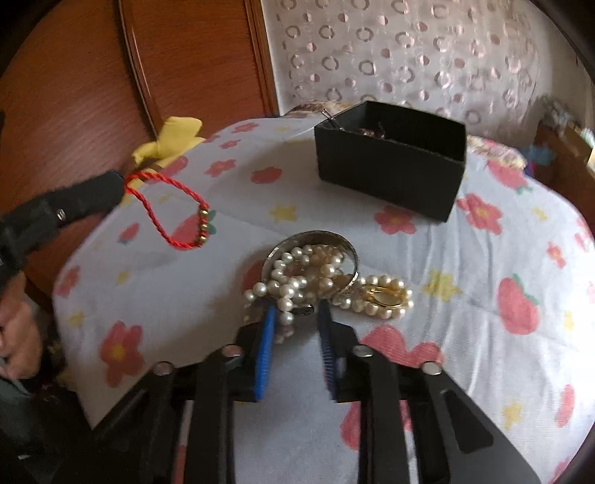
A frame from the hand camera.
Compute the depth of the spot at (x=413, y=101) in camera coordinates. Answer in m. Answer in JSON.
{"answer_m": 1.427}

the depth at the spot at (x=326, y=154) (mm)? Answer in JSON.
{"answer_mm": 190}

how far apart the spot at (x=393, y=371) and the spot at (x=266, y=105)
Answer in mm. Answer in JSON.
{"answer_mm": 1406}

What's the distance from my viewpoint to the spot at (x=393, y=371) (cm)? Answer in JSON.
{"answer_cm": 6.4}

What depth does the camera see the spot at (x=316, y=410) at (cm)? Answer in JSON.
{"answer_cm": 9.4}

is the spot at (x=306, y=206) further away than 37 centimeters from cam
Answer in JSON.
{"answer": false}

